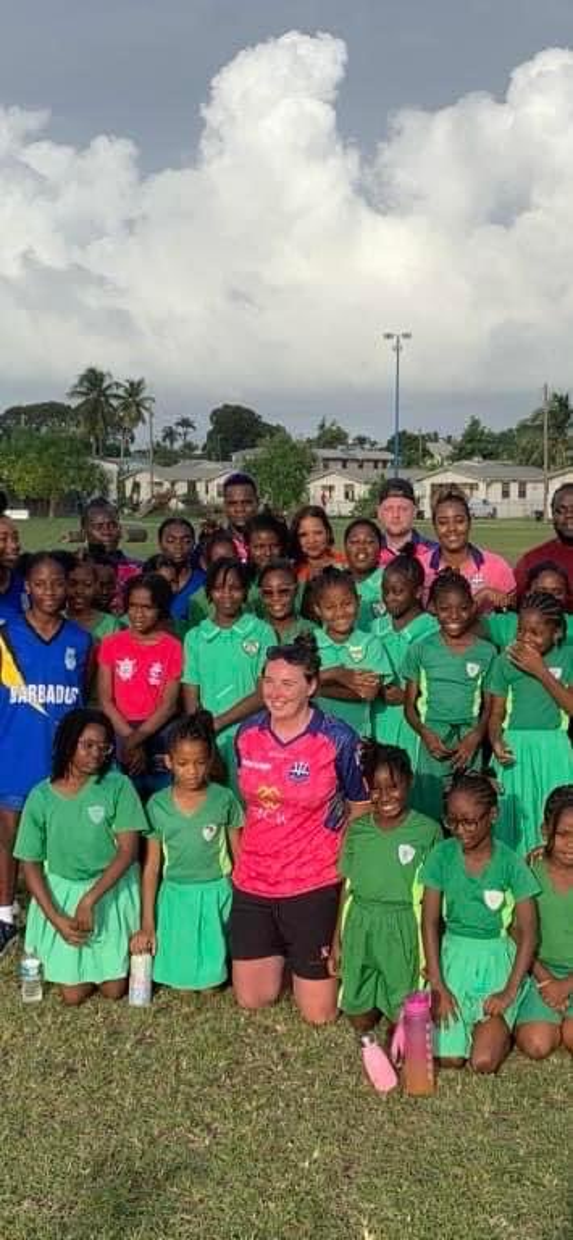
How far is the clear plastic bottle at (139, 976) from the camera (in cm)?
491.0
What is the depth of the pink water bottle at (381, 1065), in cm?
420.7
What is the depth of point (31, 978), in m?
4.910
